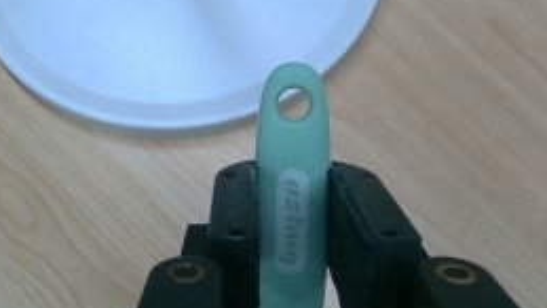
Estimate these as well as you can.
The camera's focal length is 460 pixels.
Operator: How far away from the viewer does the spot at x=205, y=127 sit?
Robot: 7.9 inches.
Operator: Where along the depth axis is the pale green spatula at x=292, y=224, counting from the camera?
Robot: 4.1 inches.
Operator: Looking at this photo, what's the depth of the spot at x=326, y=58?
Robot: 8.3 inches.
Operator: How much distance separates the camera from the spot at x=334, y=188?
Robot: 3.9 inches.
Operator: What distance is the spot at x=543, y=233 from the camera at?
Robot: 7.9 inches.
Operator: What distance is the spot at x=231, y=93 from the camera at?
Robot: 8.1 inches.
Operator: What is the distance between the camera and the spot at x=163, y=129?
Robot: 7.9 inches.
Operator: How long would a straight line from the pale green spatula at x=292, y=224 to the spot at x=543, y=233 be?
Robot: 5.9 inches.
